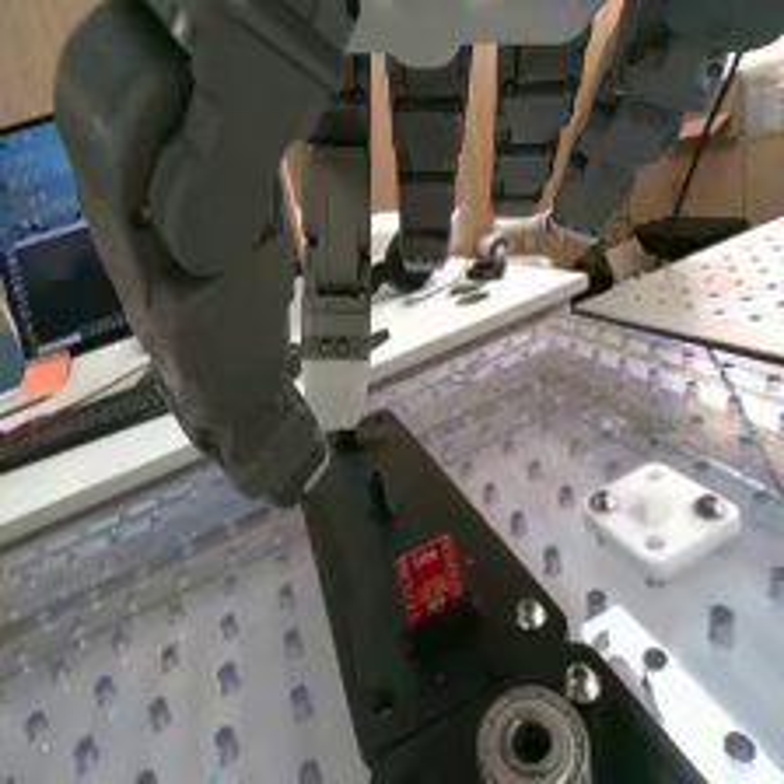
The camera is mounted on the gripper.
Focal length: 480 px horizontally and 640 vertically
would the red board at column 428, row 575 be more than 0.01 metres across Yes
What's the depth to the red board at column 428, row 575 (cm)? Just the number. 15.6
